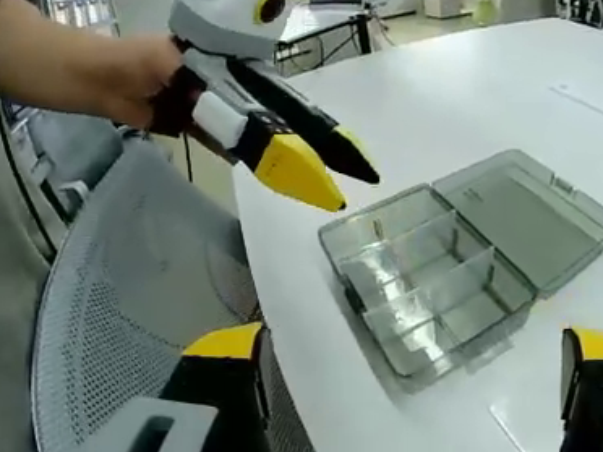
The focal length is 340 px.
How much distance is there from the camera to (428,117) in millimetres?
496

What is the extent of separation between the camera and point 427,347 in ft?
0.806

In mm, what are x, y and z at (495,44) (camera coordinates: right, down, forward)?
(488, -479, 699)

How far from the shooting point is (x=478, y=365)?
0.218m

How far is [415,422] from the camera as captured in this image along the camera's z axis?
0.680ft

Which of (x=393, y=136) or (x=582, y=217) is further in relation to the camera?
(x=393, y=136)

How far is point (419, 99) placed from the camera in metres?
0.552

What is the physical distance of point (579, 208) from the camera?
0.796 feet

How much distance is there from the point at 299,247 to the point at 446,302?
0.171 metres

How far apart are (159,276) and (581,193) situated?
40.8 cm

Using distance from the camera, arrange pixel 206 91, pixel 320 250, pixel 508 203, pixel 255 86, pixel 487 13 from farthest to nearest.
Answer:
pixel 487 13
pixel 320 250
pixel 508 203
pixel 255 86
pixel 206 91

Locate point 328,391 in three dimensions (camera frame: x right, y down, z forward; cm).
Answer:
(1.3, 13.0, 24.9)

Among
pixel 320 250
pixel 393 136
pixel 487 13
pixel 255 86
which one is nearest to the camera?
pixel 255 86

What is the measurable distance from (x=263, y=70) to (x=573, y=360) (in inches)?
9.86

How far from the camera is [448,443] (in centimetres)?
18.7

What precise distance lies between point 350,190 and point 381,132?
0.145 meters

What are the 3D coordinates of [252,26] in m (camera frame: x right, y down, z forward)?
(-0.040, -0.125, 0.195)

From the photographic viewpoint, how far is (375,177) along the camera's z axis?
0.235 meters

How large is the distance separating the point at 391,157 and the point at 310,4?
89.2 cm

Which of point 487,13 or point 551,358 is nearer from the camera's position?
point 551,358

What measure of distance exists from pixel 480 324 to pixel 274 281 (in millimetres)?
201

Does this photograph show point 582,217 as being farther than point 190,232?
No

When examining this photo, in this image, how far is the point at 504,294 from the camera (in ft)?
0.788
